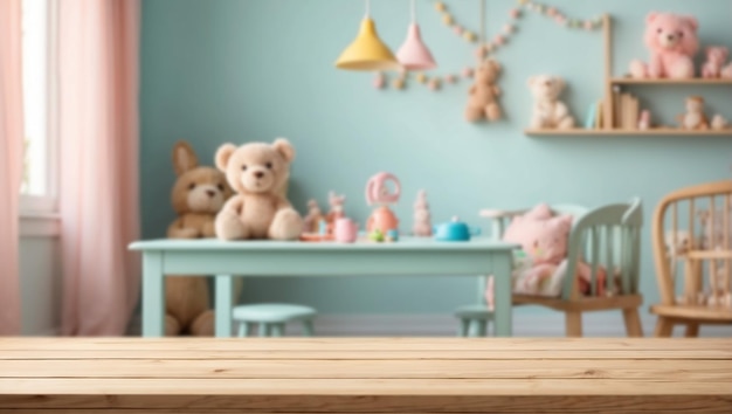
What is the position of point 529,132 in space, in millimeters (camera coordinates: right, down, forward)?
(794, -361, 4688)

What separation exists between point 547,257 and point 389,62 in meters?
1.07

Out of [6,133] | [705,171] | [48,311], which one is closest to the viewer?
[6,133]

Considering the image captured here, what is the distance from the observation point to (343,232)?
2.73 metres

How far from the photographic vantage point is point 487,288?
13.0 ft

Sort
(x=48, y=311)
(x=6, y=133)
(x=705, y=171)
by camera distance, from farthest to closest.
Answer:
(x=705, y=171) → (x=48, y=311) → (x=6, y=133)

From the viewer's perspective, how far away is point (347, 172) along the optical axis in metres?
4.79

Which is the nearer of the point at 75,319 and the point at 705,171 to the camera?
the point at 75,319

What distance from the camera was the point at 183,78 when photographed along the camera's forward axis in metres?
4.79

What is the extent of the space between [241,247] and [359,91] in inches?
93.0

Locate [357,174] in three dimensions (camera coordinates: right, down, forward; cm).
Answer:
(-4, -16, 479)

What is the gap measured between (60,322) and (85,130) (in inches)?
31.8

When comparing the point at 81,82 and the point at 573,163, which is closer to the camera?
the point at 81,82

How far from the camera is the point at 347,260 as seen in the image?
8.43 ft

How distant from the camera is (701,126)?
4.61 meters

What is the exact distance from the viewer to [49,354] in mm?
1633

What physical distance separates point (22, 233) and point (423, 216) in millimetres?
1519

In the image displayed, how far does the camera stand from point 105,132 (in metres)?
4.05

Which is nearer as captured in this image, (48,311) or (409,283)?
(48,311)

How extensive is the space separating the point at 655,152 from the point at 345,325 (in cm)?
175

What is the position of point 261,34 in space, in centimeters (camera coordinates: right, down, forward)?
(-52, -86, 479)

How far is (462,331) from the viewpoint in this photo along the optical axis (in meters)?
3.89

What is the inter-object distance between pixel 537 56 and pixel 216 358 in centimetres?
350
